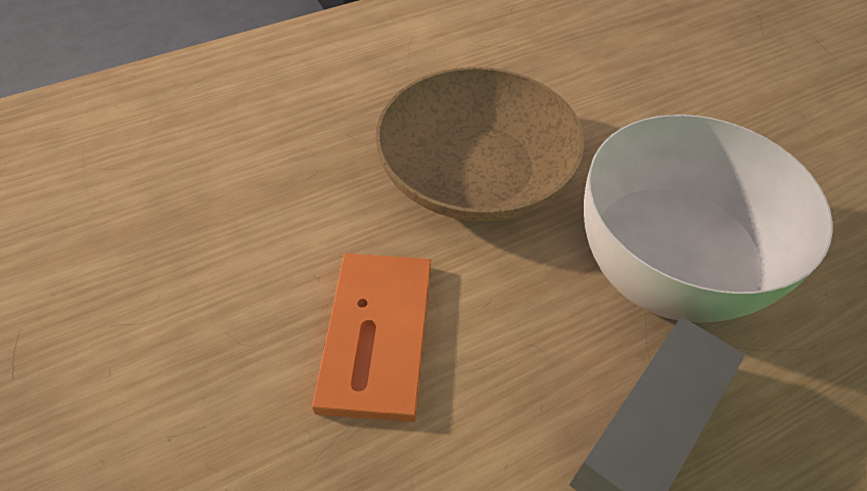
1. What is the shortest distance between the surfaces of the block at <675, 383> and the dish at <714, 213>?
0.6 cm
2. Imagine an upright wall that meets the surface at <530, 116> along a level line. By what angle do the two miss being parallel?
52°
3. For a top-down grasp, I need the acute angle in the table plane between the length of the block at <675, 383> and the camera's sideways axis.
51°
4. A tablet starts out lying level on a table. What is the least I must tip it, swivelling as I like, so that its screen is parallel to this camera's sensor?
36°
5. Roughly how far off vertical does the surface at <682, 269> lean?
90°
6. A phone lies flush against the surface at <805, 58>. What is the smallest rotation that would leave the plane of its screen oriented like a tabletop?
0°
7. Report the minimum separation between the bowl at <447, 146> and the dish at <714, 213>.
1.1 cm
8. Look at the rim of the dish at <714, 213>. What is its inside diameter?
13.4 cm
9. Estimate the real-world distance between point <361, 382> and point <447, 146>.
19.4 cm
